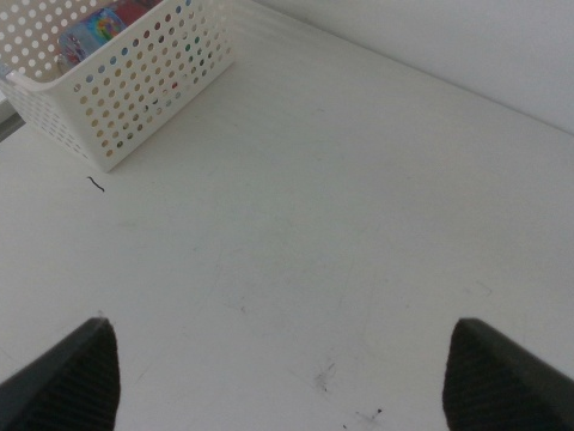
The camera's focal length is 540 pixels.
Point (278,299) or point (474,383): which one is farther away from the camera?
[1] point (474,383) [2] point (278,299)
[2] point (278,299)
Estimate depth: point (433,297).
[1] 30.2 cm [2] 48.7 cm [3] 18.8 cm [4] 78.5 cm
[2] 48.7 cm
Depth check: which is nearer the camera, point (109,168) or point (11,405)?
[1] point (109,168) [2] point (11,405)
[2] point (11,405)
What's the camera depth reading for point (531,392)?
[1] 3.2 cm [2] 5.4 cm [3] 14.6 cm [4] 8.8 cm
[4] 8.8 cm
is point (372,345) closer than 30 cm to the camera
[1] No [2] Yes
[1] No
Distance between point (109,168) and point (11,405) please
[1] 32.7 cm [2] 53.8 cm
[2] 53.8 cm
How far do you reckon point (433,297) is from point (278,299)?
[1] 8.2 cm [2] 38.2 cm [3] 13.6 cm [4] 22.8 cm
[3] 13.6 cm
